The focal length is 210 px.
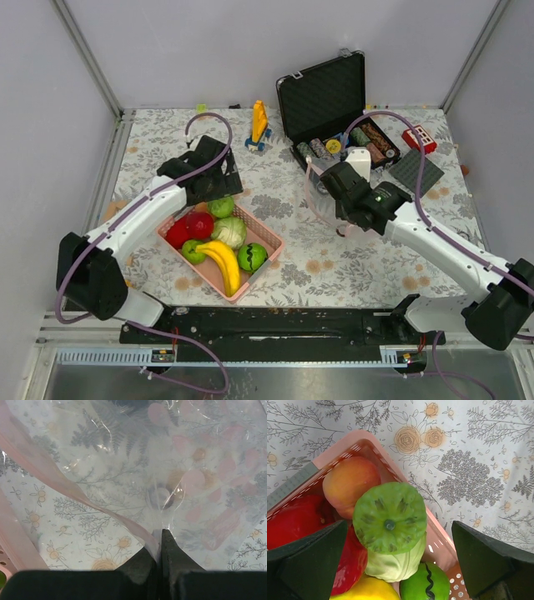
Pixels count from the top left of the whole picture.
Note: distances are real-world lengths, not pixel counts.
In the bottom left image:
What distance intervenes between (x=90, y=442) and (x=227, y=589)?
0.307 metres

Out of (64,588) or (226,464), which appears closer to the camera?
(64,588)

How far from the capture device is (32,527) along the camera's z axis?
32.4 centimetres

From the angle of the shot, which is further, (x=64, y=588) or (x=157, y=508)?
(x=157, y=508)

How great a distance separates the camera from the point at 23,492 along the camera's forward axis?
0.321m

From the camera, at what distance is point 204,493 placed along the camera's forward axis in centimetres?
30.9

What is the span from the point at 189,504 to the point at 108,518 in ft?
0.404

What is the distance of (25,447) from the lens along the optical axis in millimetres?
317

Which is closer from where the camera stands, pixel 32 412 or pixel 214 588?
pixel 214 588

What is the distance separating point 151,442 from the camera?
0.308m

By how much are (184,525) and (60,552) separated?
0.188 metres

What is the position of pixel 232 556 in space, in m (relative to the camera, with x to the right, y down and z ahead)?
(0.158, 0.090, 0.313)

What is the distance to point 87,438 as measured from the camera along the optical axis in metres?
0.312

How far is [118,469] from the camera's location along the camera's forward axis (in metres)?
0.313

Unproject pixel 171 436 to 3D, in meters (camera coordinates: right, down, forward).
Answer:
(0.056, -0.093, 0.306)

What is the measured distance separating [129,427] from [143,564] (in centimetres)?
25.8

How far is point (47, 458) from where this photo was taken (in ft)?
1.036
